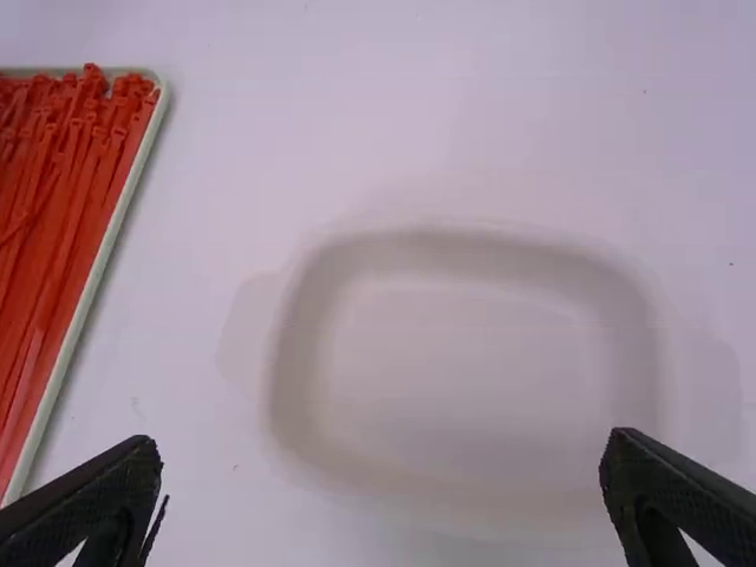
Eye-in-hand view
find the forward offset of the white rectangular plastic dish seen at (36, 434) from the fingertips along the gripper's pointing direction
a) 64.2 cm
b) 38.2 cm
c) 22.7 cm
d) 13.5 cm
d
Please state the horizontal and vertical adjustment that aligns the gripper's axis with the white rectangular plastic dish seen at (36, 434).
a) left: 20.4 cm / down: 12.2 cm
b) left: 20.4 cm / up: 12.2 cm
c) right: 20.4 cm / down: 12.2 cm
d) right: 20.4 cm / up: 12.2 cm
a
